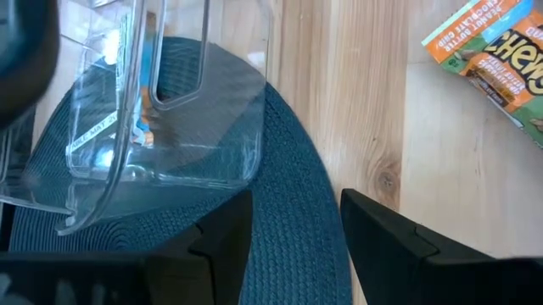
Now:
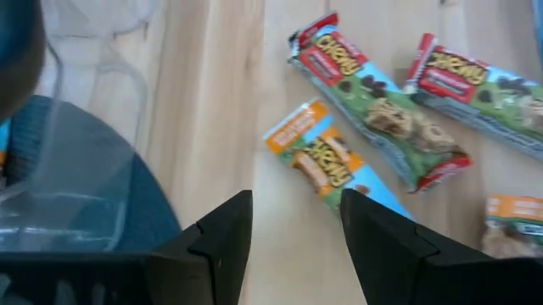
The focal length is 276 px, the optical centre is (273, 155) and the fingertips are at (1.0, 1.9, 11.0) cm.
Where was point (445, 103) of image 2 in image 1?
out of view
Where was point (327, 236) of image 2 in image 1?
[512, 163]
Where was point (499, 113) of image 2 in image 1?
out of view
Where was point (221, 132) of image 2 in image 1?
[361, 47]
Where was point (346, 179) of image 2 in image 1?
out of view
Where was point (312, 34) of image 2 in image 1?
out of view
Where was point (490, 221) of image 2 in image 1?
out of view
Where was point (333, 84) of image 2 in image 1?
out of view
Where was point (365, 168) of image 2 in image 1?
out of view
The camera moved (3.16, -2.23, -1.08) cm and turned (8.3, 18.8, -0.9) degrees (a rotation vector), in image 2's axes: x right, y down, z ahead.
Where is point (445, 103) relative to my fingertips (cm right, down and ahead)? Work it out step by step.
In image 1: out of view, so can't triangulate
Depth ≈ 15.8 cm
Right of the camera ≈ 10.0 cm
Down from the camera ≈ -3.0 cm
Offset = (right, down, depth) − fingertips = (10.0, -3.0, 15.8) − (1.0, 1.9, 11.0) = (9.0, -4.9, 4.8) cm
Between the fingers? no
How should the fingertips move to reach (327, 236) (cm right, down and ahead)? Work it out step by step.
In image 1: (512, 163)
Lens distortion: small
Corrected for the turn = (512, 163) rotated by (-8.3, -18.8, 0.9) degrees = (387, 201)
Parallax in x = 387 − 327 = 60 px
Pixels from centre = 387 − 273 = 114 px
Depth = (focal length × move right − pixels from centre × move ahead) ÷ parallax = (276 × 3.16 − 114 × (-1.08)) ÷ 60 = (872.16 − (-123.12)) ÷ 60 = 995.28 ÷ 60 = 16.6 cm
Right of the camera = (x − centre x) × depth ÷ focal length = (327 − 273) × 16.6 ÷ 276 = 3.2 cm
Down from the camera = (y − centre y) × depth ÷ focal length = (236 − 155) × 16.6 ÷ 276 = 4.9 cm
Offset = (right, down, depth) − fingertips = (3.2, 4.9, 16.6) − (1.0, 1.9, 11.0) = (2.2, 3.0, 5.6) cm
Between the fingers? no
